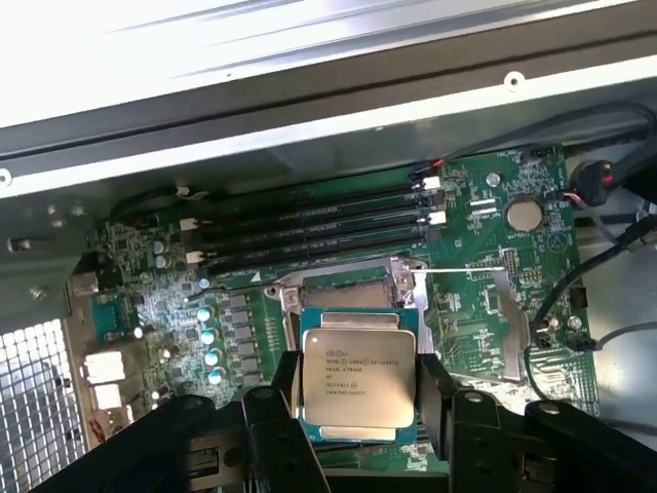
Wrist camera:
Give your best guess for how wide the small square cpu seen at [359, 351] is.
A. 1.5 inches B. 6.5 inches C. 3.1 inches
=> A
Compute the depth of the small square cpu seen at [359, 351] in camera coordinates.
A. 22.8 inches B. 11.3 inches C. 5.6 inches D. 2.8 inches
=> C
